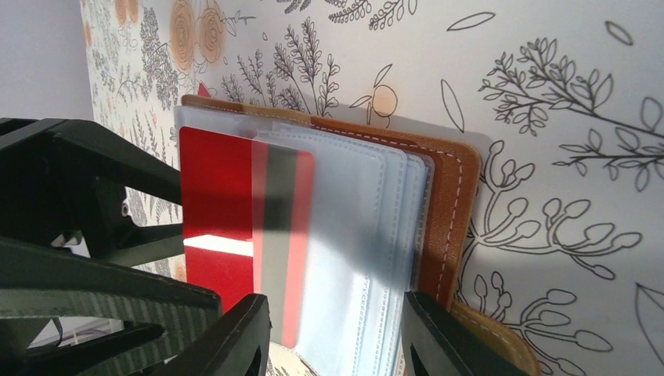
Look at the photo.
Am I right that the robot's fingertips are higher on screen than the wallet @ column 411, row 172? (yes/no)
no
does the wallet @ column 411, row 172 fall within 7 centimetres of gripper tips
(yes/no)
yes
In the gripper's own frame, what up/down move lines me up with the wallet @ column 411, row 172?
3.9 centimetres up
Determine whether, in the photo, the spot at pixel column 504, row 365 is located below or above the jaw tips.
below
